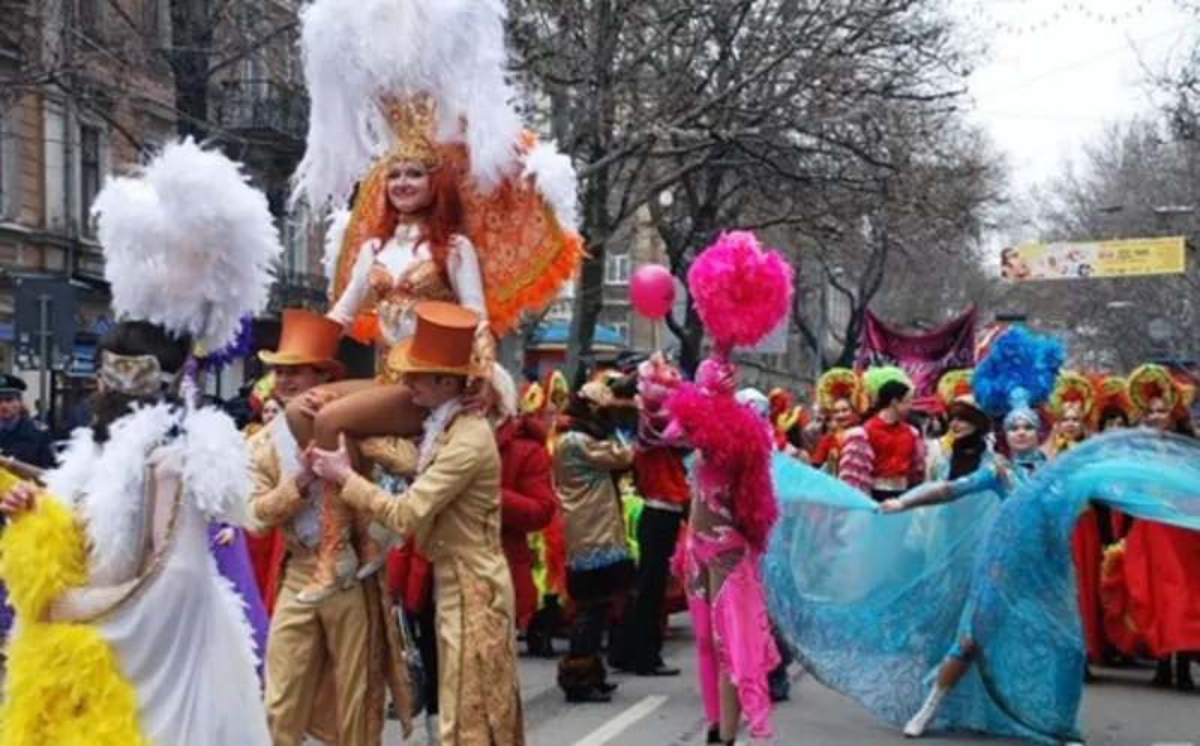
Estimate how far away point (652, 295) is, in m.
8.28
